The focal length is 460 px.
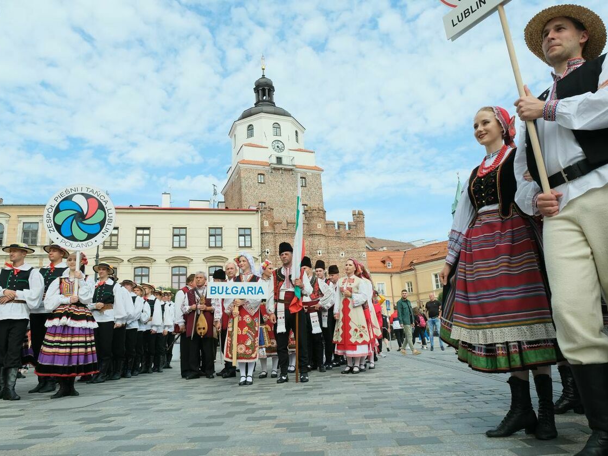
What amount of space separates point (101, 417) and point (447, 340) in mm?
3316

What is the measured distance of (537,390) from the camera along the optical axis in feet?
9.73

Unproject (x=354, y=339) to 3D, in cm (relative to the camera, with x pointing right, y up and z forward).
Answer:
(95, -207, 860)

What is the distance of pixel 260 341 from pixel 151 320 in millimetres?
3592

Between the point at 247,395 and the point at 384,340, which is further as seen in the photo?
the point at 384,340

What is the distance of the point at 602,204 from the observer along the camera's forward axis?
2330 mm

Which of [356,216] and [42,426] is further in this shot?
[356,216]

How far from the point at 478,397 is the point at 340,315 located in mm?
4637

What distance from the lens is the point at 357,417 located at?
377 cm

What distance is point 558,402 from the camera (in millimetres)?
3697

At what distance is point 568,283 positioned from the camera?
238cm

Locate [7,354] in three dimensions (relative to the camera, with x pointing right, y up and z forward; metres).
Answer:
(-4.08, -1.74, 6.49)

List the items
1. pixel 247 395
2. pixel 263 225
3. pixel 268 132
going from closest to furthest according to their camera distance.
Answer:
1. pixel 247 395
2. pixel 263 225
3. pixel 268 132

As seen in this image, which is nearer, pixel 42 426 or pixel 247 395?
pixel 42 426

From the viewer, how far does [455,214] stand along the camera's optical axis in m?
3.72

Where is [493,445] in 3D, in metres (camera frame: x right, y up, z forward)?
(1.10, -1.27, 2.67)

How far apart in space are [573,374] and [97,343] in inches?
321

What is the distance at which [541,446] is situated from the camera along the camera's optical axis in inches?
103

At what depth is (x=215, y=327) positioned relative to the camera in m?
9.32

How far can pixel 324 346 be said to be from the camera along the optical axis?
35.8 ft

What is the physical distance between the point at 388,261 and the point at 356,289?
50034mm

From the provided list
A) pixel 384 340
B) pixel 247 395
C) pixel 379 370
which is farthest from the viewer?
pixel 384 340

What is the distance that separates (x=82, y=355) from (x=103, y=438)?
372cm
